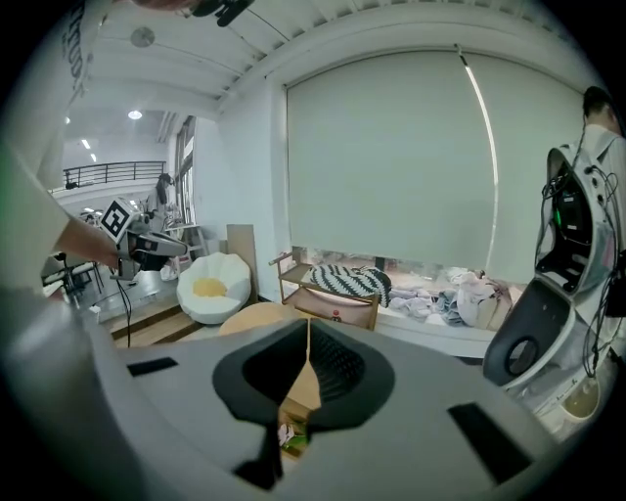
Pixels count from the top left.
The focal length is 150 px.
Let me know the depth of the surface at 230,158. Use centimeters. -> About 157.4 centimeters
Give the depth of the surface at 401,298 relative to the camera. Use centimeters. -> About 100.7 centimeters
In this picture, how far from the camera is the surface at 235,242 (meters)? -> About 1.818 meters
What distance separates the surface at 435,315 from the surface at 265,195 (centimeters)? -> About 177.1 centimeters
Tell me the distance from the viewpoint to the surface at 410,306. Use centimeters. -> About 90.6 centimeters
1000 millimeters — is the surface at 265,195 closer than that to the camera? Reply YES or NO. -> NO
